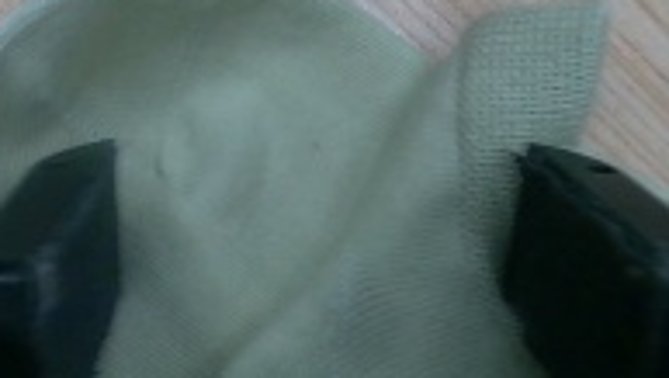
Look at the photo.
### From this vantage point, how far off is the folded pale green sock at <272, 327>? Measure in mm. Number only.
89

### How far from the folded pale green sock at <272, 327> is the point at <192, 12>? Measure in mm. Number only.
39

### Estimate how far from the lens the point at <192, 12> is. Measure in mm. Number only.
90

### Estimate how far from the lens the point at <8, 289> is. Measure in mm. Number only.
62

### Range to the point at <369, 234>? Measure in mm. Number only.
93

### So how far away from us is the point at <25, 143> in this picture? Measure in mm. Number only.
88

